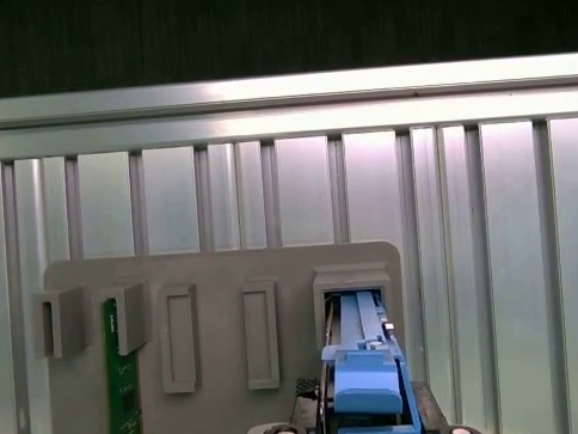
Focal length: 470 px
how far the thin green circuit strip @ 124,411 from the grey holder block @ 59,310
Give it in cm. 6.6
Okay, and how long is the grey holder block @ 59,310 (cm)? 3.5
